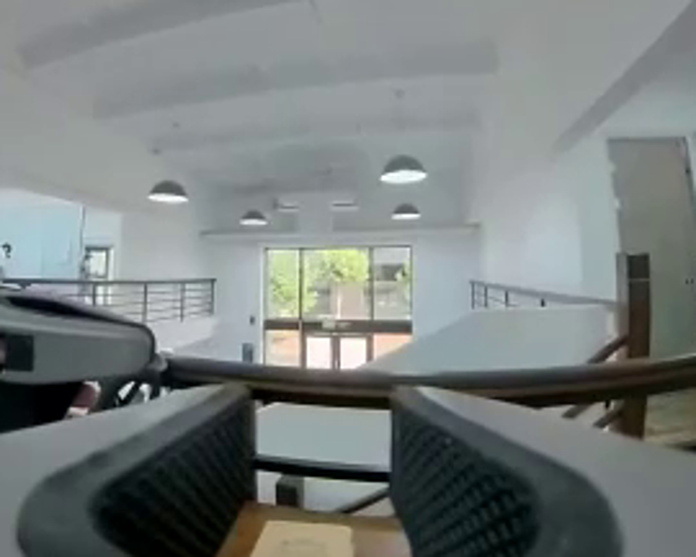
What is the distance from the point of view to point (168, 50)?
3351mm

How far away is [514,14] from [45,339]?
4013mm

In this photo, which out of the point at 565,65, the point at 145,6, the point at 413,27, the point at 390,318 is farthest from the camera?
the point at 390,318

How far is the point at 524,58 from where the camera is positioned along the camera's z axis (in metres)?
2.871

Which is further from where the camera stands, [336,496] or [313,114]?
[313,114]

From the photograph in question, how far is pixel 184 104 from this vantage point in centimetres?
408.1

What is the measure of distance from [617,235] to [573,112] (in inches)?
50.02

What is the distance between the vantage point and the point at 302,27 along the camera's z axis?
3172 millimetres

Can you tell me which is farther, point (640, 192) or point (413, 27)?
point (413, 27)

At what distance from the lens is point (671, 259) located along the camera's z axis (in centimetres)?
290.5

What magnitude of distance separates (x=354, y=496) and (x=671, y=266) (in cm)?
309.1

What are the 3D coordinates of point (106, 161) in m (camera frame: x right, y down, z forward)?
(-3.396, -1.528, 4.714)

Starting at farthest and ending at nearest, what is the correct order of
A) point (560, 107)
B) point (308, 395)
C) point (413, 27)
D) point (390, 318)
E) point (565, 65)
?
point (390, 318)
point (413, 27)
point (560, 107)
point (565, 65)
point (308, 395)

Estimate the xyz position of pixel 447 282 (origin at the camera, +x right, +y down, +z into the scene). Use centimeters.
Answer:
(147.1, 8.1, 581.0)

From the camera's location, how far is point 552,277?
3549mm

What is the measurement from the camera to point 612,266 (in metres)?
2.904

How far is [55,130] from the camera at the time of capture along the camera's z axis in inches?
161.33

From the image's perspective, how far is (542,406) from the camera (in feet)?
2.573

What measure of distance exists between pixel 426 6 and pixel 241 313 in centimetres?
476.2

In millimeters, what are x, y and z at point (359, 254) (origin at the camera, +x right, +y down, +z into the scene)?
(174, -353, 5797)

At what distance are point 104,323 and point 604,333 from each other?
251.8 cm

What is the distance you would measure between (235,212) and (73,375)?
19.495 feet

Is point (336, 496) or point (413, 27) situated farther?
point (413, 27)
